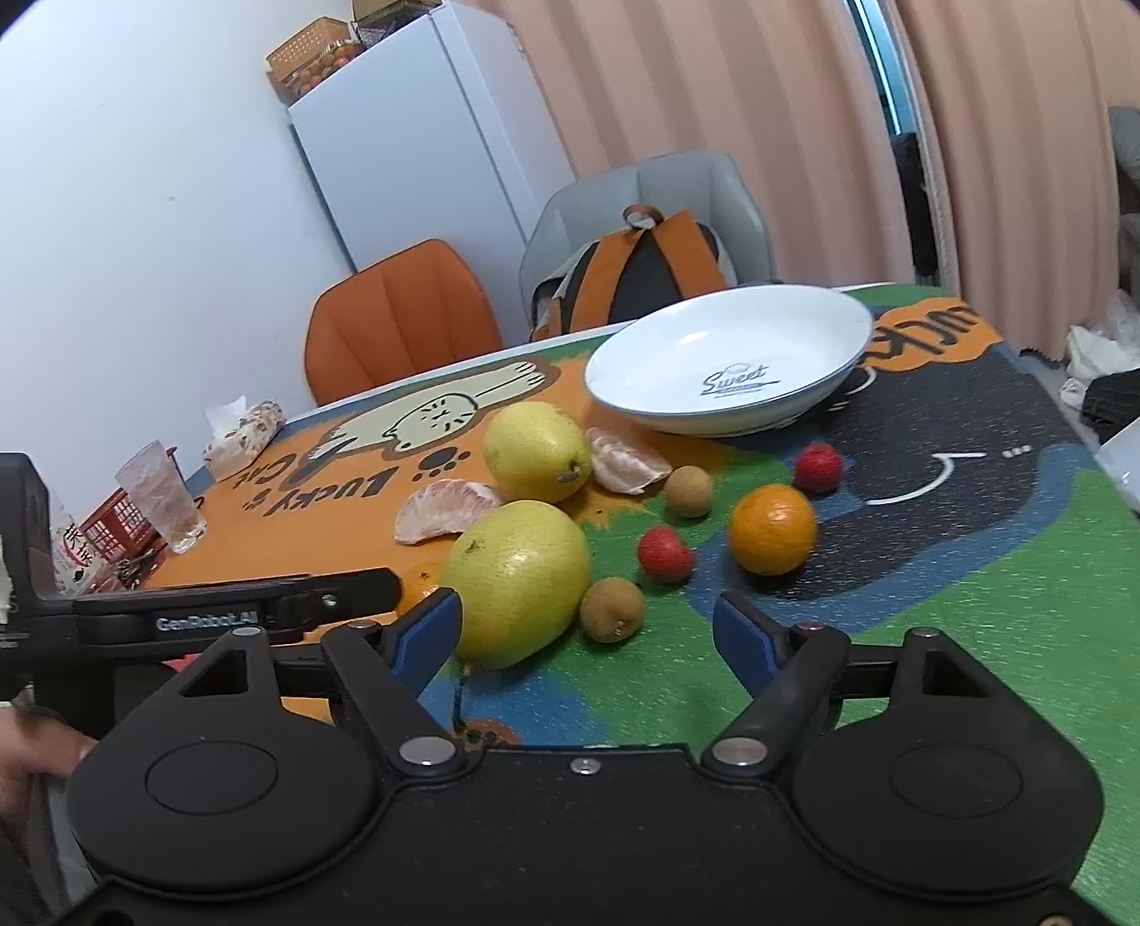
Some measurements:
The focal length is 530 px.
If one person said the orange at [772, 528] is left of the yellow pear at [536, 450] and another said the yellow pear at [536, 450] is left of the orange at [772, 528], which claim would be wrong, the first claim or the second claim?
Answer: The first claim.
Which way should the orange at [772, 528] slide to get closer to the centre of the photo, left or right?
Answer: Left.
